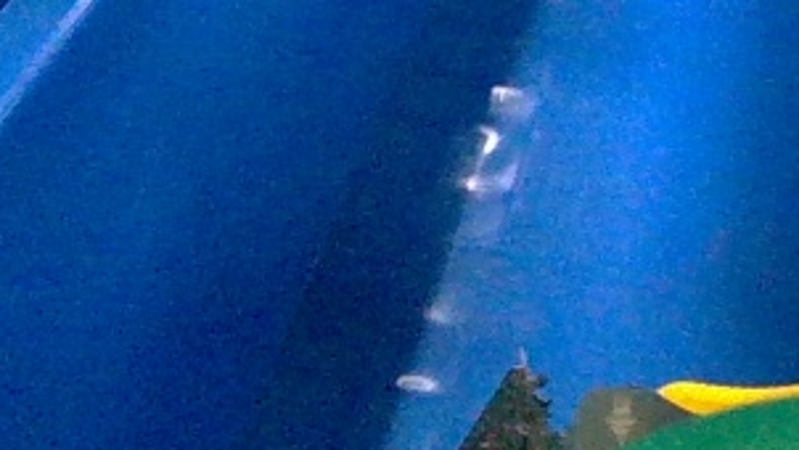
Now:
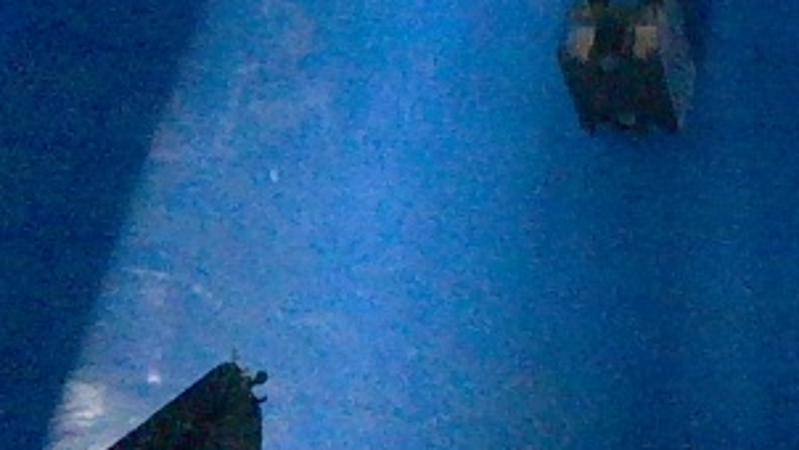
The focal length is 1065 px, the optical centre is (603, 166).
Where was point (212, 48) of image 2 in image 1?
[539, 33]
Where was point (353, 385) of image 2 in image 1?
[632, 216]
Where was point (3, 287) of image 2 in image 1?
[420, 146]
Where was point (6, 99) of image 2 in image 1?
[418, 49]
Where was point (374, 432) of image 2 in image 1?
[646, 242]
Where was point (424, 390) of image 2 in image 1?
[678, 224]
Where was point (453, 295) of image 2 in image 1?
[695, 176]
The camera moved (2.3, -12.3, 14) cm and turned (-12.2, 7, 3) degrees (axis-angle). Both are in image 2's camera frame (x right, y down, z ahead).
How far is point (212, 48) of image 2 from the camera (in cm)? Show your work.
Same point in image 1: (539, 33)
Lens distortion: small
Without the rotation = (539, 33) rotated by (12.2, -7, -3) degrees = (386, -204)
Shift in y = -204 − 48 = -252 px
Pixels from centre = -204 − 166 = -370 px
Depth = (focal length × move down − pixels from centre × move ahead) / shift = (1065 × (-12.3) − (-370) × 14) / (-252) = (-13099.5 − (-5180)) / (-252) = -7919.5 / (-252) = 31.4 cm
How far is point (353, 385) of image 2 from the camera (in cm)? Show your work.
Same point in image 1: (632, 216)
Lens distortion: small
Without the rotation = (632, 216) rotated by (12.2, -7, -3) degrees = (497, -11)
Shift in y = -11 − 385 = -396 px
Pixels from centre = -11 − 166 = -177 px
Depth = (focal length × move down − pixels from centre × move ahead) / shift = (1065 × (-12.3) − (-177) × 14) / (-396) = (-13099.5 − (-2478)) / (-396) = -10621.5 / (-396) = 26.8 cm
